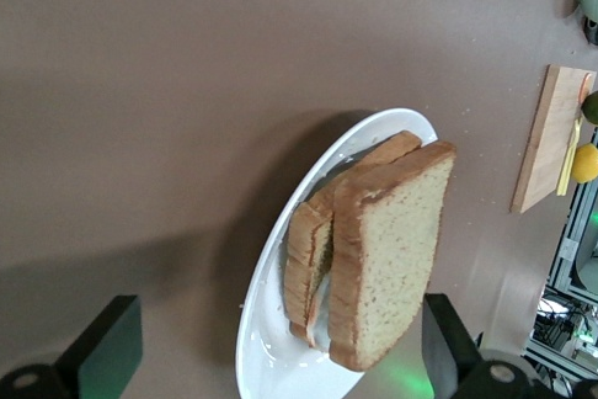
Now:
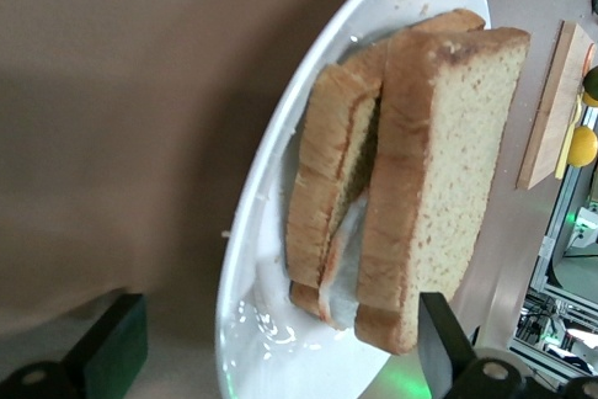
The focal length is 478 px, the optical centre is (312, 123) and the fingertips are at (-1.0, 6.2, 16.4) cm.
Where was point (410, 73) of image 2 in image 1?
[347, 211]
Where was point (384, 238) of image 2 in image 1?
[340, 302]
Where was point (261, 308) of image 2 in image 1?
[267, 341]
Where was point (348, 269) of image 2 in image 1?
[324, 315]
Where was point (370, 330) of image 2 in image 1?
[338, 356]
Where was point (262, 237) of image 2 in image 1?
[268, 298]
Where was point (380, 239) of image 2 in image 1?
[338, 302]
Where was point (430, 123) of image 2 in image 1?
[361, 239]
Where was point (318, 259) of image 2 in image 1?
[303, 310]
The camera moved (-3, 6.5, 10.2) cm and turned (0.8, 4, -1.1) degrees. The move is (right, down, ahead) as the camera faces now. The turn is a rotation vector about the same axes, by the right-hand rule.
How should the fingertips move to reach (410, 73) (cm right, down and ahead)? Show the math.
In image 1: (347, 211)
Lens distortion: small
Corrected for the turn = (347, 211) rotated by (-0.8, -4, 1.1) degrees = (312, 218)
Disparity in y = 218 - 73 = 145 px
Pixels from centre = 218 - 123 = 95 px
Depth = (focal length · move down - pixels from centre · move ahead) / disparity = (478 · 6.5 - 95 · 10.2) / 145 = (3107 - 969) / 145 = 2138 / 145 = 14.7 cm
Right of the camera = (x - centre x) · depth / focal length = (410 - 312) · 14.7 / 478 = 3.0 cm
Down from the camera = (y - centre y) · depth / focal length = (73 - 123) · 14.7 / 478 = -1.5 cm
From the fingertips = (right, down, depth) - fingertips = (3.0, -1.5, 14.7) - (-1.0, 6.2, 16.4) = (4.0, -7.7, -1.7) cm
Would the fingertips close on that exact spot? no
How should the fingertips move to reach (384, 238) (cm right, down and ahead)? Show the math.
In image 1: (340, 302)
Lens distortion: small
Corrected for the turn = (340, 302) rotated by (-0.8, -4, 1.1) degrees = (303, 310)
Disparity in x = 303 - 384 = -81 px
Pixels from centre = 303 - 312 = -9 px
Depth = (focal length · move right - pixels from centre · move ahead) / disparity = (478 · (-3) - (-9) · 10.2) / (-81) = (-1434 - (-91.8)) / (-81) = -1342.2 / (-81) = 16.6 cm
Right of the camera = (x - centre x) · depth / focal length = (384 - 312) · 16.6 / 478 = 2.5 cm
Down from the camera = (y - centre y) · depth / focal length = (238 - 123) · 16.6 / 478 = 4.0 cm
From the fingertips = (right, down, depth) - fingertips = (2.5, 4.0, 16.6) - (-1.0, 6.2, 16.4) = (3.5, -2.2, 0.2) cm
Would the fingertips close on that exact spot? no
